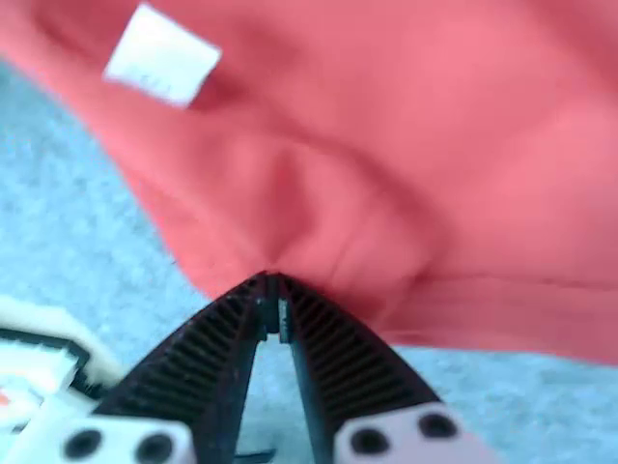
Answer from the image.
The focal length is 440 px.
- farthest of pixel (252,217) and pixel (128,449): Pixel (252,217).
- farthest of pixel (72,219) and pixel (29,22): Pixel (72,219).
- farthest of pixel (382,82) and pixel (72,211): Pixel (72,211).
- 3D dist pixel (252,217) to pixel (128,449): 72 mm.
